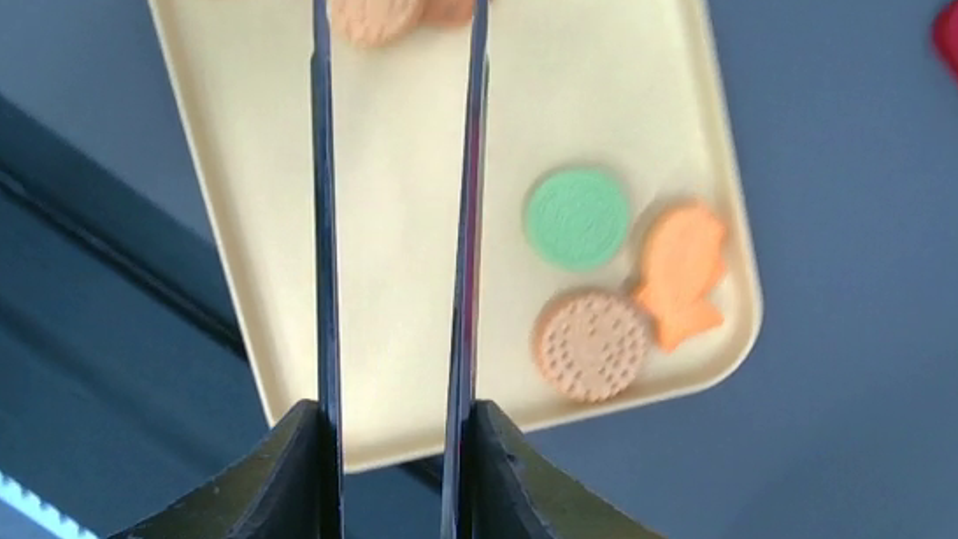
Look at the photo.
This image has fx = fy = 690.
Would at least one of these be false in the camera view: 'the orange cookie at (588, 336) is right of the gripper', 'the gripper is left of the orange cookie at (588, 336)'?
no
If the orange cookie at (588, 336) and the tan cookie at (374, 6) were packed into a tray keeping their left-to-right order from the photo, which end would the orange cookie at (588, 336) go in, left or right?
right
